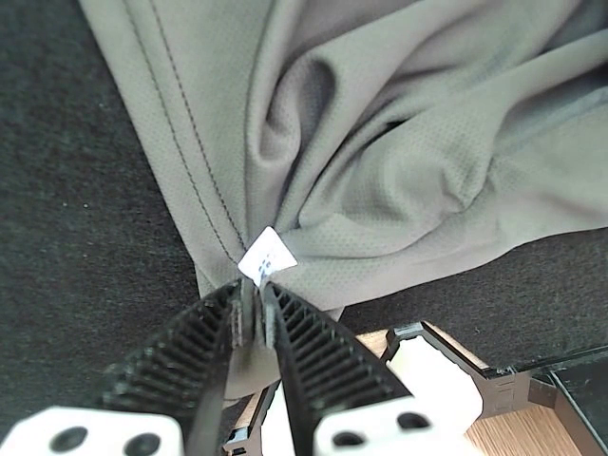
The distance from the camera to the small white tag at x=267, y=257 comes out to 14.9 centimeters.
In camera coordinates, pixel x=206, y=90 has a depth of 13.7 centimeters.
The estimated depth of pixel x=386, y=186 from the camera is 14.5 centimeters.
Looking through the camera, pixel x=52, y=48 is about 14.1 centimeters away.
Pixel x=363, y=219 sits 15.2 centimeters from the camera.
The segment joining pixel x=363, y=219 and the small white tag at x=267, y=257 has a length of 3.7 centimeters.
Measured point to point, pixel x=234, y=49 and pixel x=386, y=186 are 6.6 centimeters apart.
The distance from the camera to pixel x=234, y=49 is 13.4 centimeters.
